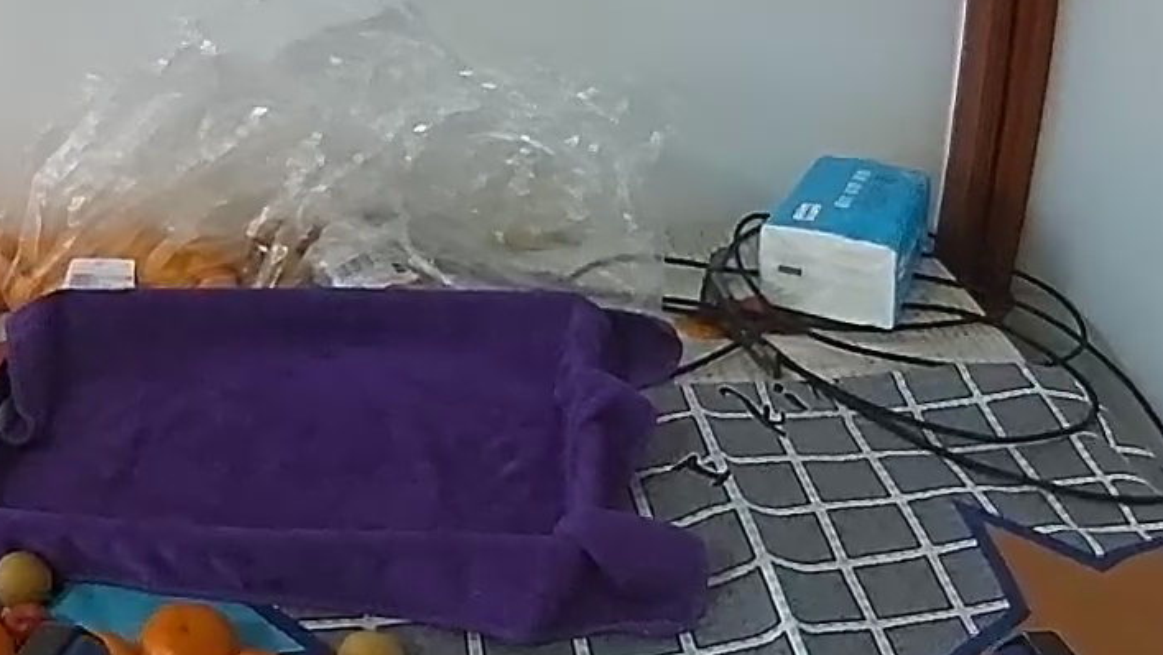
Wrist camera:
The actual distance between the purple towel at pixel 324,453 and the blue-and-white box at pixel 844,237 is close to 12.8 in.
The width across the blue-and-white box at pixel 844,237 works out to 3.8 in.
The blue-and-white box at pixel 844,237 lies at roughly 23.2 in from the camera.
